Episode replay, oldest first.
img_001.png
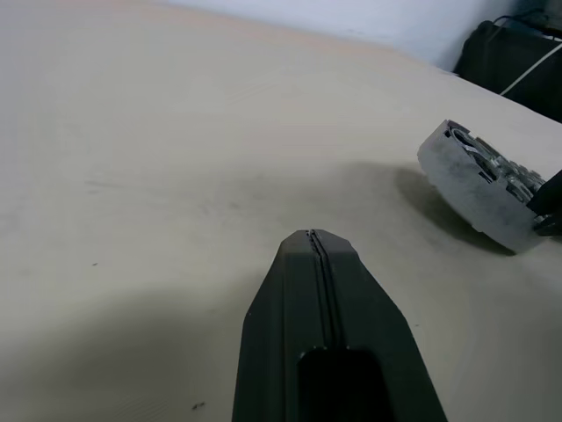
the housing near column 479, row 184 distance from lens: 18.2 centimetres
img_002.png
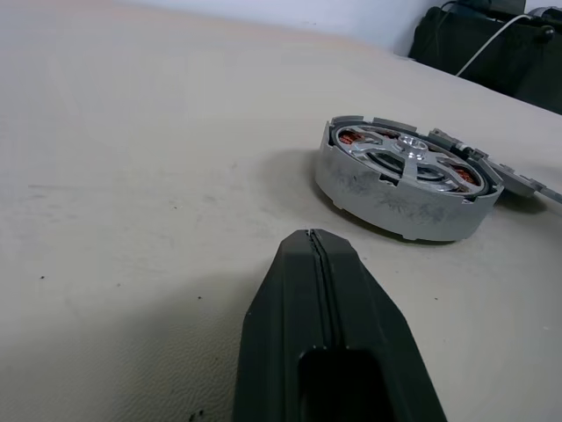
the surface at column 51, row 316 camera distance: 9.4 centimetres
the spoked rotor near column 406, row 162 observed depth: 17.6 centimetres
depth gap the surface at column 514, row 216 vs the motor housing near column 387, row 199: 6.8 centimetres
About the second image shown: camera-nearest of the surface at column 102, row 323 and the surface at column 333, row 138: the surface at column 102, row 323
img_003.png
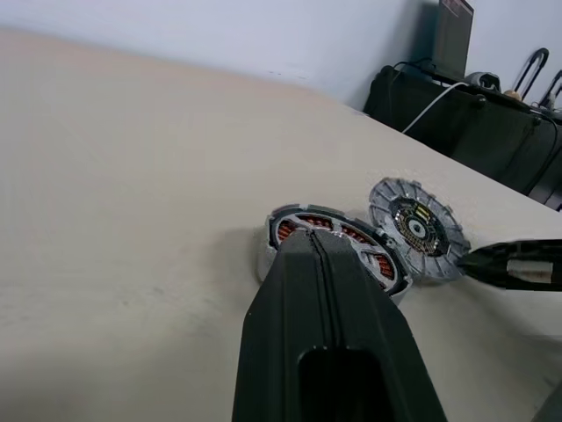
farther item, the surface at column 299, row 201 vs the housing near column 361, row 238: the surface at column 299, row 201
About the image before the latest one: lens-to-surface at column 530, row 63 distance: 82.1 centimetres
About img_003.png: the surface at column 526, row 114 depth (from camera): 80.4 centimetres
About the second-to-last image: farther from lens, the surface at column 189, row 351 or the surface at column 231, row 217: the surface at column 231, row 217
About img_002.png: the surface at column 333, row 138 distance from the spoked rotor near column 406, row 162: 3.9 centimetres
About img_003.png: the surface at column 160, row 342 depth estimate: 14.7 centimetres
